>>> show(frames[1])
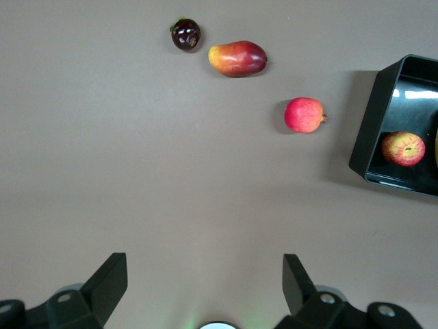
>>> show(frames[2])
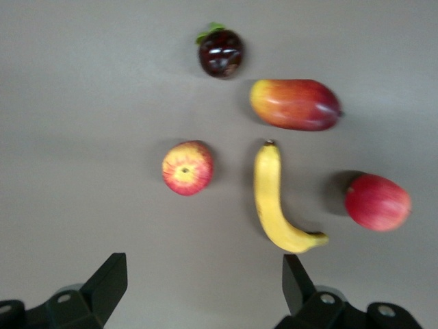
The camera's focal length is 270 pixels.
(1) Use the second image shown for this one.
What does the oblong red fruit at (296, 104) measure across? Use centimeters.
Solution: 6.4 centimeters.
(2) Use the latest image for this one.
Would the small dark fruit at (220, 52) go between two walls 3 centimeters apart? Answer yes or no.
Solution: No.
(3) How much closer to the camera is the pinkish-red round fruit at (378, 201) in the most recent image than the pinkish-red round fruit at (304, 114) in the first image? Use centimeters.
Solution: 18.3 centimeters.
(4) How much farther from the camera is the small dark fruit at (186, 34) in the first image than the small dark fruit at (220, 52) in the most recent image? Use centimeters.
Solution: 21.0 centimeters.
